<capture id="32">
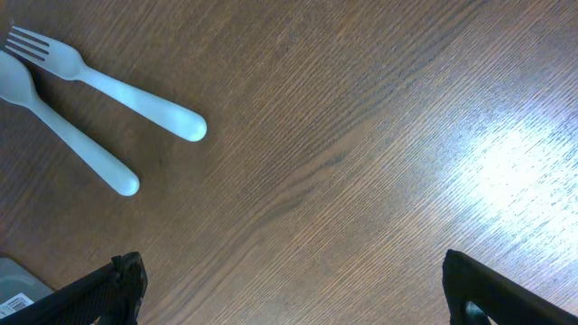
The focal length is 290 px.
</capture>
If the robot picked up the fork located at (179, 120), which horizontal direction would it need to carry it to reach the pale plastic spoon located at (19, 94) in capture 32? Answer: left
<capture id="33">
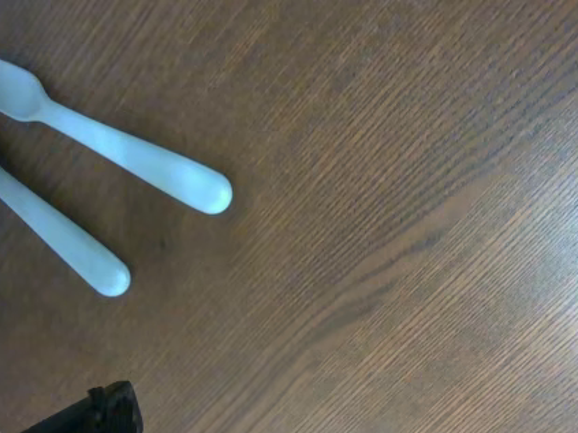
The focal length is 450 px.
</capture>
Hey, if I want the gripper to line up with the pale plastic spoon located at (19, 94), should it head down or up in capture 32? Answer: up
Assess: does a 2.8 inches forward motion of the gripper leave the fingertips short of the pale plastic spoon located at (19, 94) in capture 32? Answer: yes
